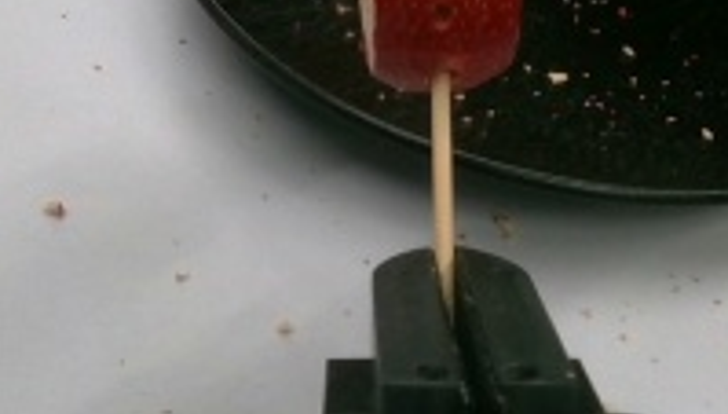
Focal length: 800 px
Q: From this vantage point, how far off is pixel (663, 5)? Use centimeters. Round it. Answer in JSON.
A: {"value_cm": 23}
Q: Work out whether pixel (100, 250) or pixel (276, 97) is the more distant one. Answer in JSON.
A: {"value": "pixel (276, 97)"}
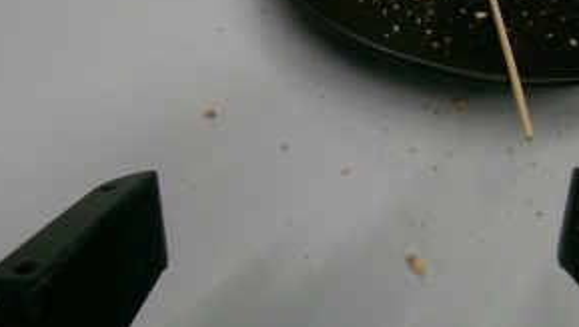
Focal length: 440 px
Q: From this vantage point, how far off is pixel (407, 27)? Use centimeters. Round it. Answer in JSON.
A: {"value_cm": 17}
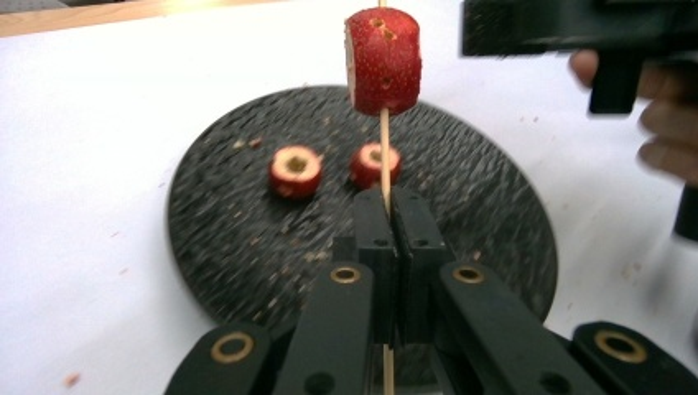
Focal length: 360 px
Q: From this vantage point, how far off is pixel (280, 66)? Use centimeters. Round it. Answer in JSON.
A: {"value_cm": 32}
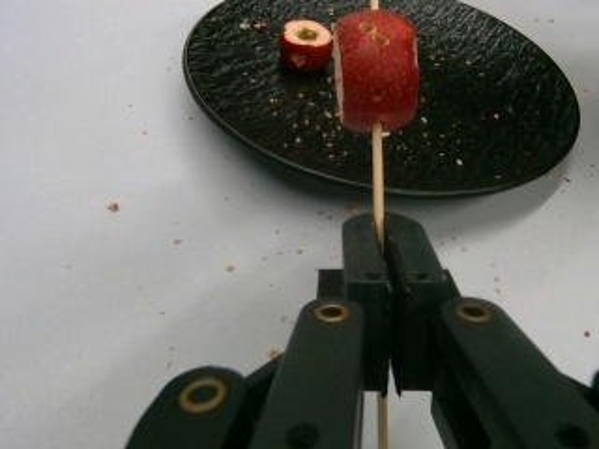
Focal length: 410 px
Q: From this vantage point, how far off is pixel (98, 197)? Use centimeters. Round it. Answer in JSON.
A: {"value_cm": 17}
